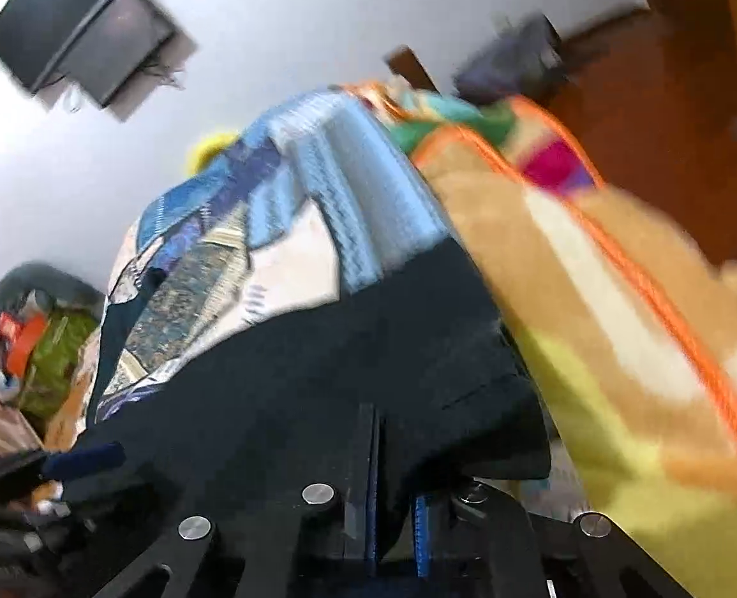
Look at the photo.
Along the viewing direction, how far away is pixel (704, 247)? 644 millimeters
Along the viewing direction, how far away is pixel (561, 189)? 263 millimeters
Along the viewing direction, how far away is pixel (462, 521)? 70 millimeters
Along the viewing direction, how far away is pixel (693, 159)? 763 millimeters
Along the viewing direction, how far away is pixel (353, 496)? 77 millimeters
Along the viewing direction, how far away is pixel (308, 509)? 71 millimeters
